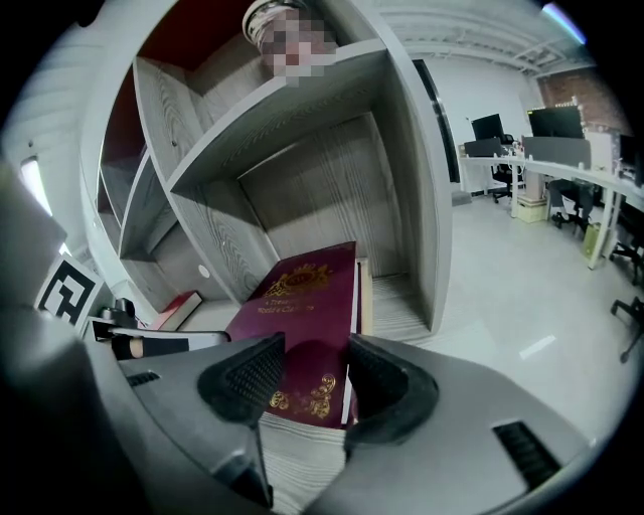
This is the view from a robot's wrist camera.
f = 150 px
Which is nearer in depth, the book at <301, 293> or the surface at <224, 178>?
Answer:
book at <301, 293>
